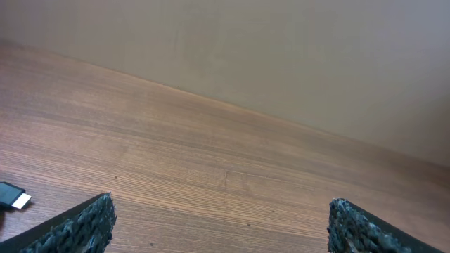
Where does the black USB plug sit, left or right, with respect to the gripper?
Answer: left
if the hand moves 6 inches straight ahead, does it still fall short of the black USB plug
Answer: no
